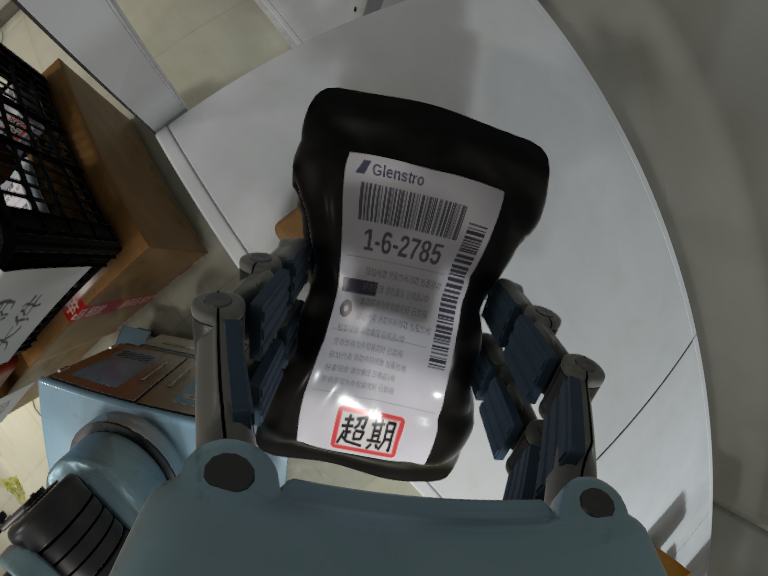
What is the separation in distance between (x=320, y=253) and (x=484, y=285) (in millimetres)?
67

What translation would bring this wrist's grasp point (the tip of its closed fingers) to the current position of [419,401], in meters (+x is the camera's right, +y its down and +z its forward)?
(0.011, 0.033, 0.003)

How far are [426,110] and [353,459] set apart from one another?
0.604 ft

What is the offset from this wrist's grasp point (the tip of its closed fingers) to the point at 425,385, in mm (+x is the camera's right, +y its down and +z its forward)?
(13, 25, 0)

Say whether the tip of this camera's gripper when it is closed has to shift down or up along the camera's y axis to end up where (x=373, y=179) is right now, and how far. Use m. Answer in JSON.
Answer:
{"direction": "up", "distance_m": 0.056}

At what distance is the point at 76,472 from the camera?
0.295 meters

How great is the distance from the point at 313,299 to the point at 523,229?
0.306 ft

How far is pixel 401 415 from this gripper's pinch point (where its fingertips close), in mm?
42

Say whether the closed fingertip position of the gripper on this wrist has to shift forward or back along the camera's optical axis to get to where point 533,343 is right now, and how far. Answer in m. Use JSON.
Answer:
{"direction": "back", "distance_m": 0.038}

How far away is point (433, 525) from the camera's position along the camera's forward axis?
0.044 m

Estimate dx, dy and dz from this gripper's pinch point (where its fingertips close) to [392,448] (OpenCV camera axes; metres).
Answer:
(0.000, 0.060, 0.013)

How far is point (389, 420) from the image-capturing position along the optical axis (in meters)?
0.156

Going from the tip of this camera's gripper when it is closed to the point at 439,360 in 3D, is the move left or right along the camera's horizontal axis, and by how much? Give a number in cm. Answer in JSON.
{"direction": "right", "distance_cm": 1.8}

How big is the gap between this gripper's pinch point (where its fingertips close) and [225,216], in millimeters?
229

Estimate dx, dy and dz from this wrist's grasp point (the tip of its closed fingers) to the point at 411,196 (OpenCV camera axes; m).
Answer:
(0.006, -0.050, -0.011)

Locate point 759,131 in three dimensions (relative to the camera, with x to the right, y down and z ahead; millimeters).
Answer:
(767, -320, 413)

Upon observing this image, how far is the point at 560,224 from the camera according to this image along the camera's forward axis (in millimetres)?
380

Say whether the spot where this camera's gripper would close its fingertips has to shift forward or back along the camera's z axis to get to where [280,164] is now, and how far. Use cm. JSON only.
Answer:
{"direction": "forward", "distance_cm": 16.4}

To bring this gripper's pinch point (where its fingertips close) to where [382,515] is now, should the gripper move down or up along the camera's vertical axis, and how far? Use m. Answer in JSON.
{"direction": "down", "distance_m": 0.018}

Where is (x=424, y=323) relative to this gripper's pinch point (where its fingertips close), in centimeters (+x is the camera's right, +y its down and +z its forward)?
(1.2, -0.1, -0.4)
